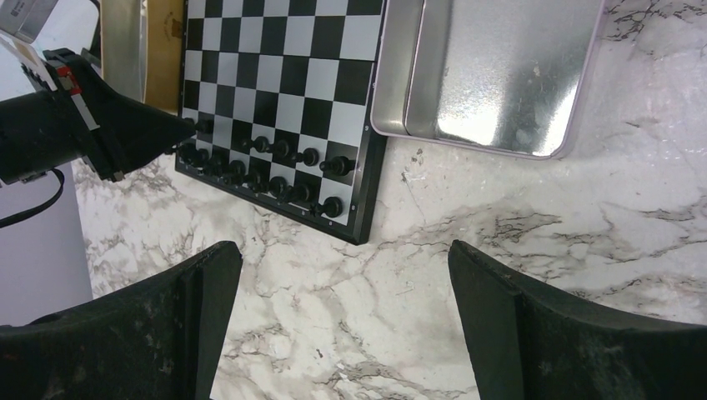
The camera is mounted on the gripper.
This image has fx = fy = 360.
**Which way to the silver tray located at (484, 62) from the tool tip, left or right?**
right

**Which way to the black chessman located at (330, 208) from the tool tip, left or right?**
left

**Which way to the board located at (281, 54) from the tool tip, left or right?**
left

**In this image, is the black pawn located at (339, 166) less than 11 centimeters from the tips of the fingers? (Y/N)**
N

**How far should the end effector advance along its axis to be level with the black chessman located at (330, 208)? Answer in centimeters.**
10.5

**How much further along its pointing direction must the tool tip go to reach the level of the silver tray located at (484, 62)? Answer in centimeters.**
14.0

